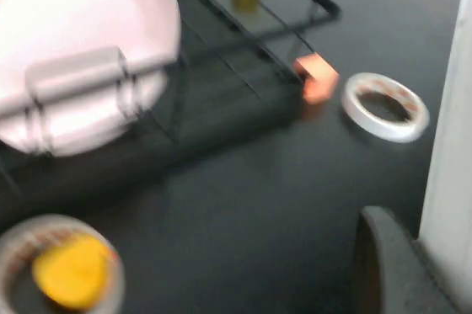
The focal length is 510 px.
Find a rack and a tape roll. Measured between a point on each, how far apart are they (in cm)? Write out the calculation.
Rack: at (231, 90), depth ≈ 62.0 cm
Tape roll: at (364, 82), depth ≈ 66.6 cm
Difference in the image plane ≈ 17.5 cm
Depth difference = 66.6 − 62.0 = 4.6 cm
Total distance = √(difference in the image plane² + depth difference²) = √(17.5² + 4.6²) = 18.1 cm
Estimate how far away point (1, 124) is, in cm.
43.2
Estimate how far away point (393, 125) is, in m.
0.615
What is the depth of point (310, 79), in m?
0.618
